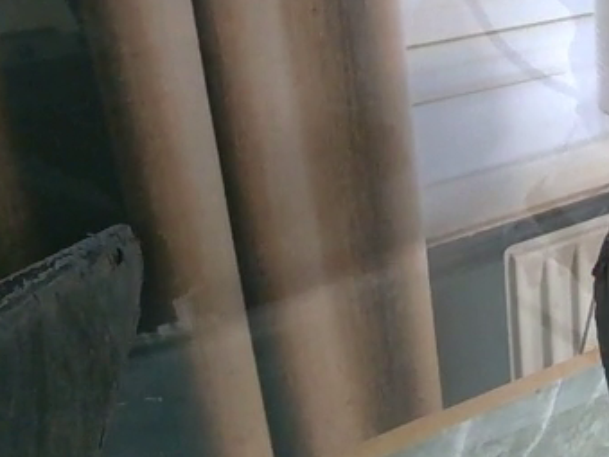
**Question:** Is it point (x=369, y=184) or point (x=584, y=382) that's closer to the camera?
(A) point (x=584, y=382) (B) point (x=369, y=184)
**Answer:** B

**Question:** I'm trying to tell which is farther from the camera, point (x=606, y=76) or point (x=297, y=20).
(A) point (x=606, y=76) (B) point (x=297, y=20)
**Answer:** A

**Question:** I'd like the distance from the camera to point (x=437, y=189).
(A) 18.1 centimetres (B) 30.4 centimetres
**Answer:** A

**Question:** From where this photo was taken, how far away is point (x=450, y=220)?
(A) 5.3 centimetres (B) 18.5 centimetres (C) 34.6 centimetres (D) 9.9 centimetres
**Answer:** B

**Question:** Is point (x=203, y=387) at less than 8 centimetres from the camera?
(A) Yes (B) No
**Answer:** B

